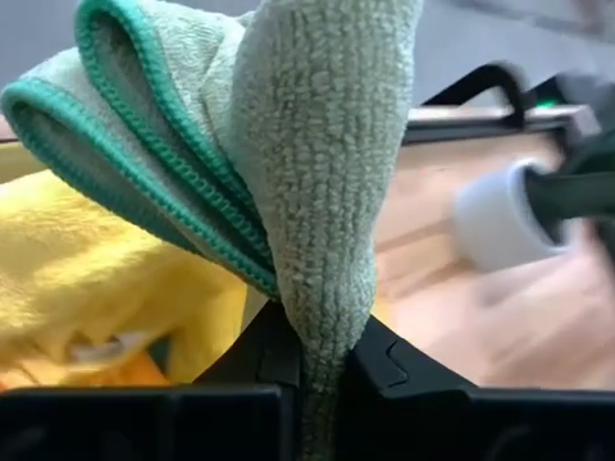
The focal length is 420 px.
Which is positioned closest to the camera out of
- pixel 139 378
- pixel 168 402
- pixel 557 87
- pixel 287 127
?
pixel 168 402

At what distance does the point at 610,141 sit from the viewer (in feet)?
1.153

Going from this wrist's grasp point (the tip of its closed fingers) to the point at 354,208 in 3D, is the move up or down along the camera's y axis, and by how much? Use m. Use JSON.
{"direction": "up", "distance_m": 0.024}

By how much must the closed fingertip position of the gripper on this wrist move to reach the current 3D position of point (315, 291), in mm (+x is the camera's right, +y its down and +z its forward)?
(-1, -9, -32)

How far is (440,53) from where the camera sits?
2349 mm

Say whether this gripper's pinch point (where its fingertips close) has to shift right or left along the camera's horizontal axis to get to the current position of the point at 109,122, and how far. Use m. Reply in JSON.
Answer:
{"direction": "left", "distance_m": 0.044}

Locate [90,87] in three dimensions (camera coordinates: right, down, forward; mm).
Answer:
(-47, -31, 86)

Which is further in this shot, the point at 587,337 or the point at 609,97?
the point at 609,97

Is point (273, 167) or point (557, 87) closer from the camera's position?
point (273, 167)

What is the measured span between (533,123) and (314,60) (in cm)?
66.5

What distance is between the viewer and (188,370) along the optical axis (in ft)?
0.712

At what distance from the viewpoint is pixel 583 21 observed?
12.731ft

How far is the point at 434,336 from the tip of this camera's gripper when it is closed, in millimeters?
306

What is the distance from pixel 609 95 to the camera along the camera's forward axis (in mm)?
1689

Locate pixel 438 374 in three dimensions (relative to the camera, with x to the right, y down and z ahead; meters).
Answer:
(0.019, 0.022, 0.063)

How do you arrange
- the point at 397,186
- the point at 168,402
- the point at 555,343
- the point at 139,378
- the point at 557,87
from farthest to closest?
the point at 557,87 > the point at 555,343 > the point at 397,186 > the point at 139,378 > the point at 168,402

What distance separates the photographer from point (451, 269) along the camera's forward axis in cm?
42.7

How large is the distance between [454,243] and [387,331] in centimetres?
38.8

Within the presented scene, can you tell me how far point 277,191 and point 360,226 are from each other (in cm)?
1.6

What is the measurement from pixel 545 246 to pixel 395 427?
0.403 meters

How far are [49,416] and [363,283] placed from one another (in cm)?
5.7

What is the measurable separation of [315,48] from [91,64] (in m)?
0.052

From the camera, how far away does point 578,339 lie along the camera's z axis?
1.721 feet

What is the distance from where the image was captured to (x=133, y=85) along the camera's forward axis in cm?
8.7

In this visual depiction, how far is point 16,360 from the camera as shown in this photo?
159mm

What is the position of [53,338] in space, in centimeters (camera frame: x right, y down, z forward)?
(-10.7, 4.6, 16.6)
